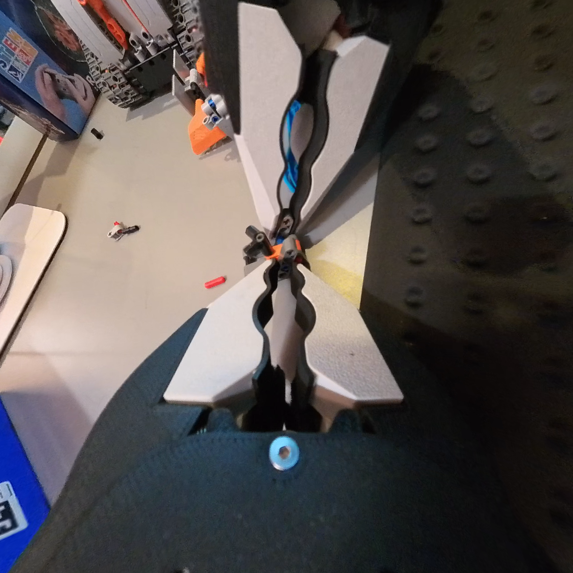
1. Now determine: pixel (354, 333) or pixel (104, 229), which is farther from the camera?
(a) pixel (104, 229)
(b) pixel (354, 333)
(a) pixel (104, 229)
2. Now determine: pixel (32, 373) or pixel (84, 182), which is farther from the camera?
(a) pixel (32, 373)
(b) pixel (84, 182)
(b) pixel (84, 182)
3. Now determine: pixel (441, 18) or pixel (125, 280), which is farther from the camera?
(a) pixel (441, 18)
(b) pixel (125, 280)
(b) pixel (125, 280)
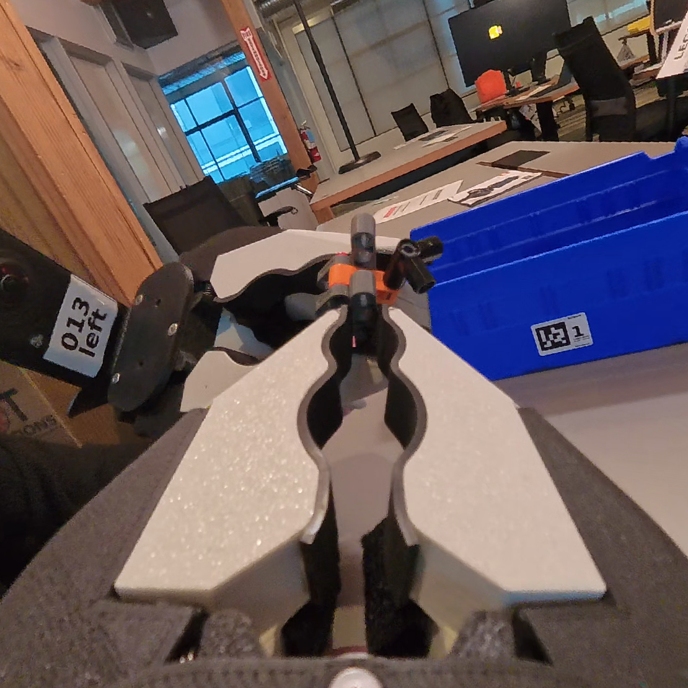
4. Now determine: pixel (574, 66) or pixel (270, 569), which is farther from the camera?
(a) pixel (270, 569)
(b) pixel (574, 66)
(b) pixel (574, 66)
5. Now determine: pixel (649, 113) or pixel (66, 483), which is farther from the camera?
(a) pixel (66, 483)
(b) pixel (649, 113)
(b) pixel (649, 113)
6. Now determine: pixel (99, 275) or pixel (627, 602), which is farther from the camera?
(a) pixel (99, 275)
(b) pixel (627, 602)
(a) pixel (99, 275)
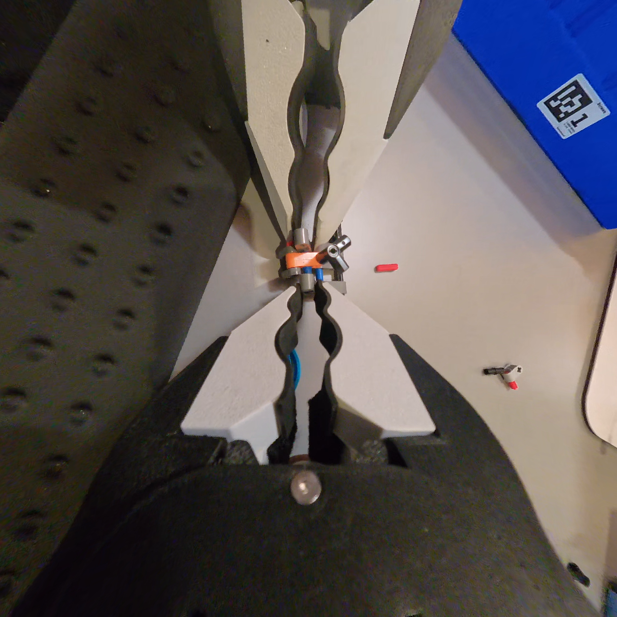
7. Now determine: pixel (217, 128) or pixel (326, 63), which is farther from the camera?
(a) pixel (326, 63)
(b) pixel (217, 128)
(a) pixel (326, 63)
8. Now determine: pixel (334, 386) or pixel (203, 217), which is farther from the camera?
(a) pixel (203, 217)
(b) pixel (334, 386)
(a) pixel (203, 217)
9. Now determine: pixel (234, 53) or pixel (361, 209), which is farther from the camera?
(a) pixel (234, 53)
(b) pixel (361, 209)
(b) pixel (361, 209)
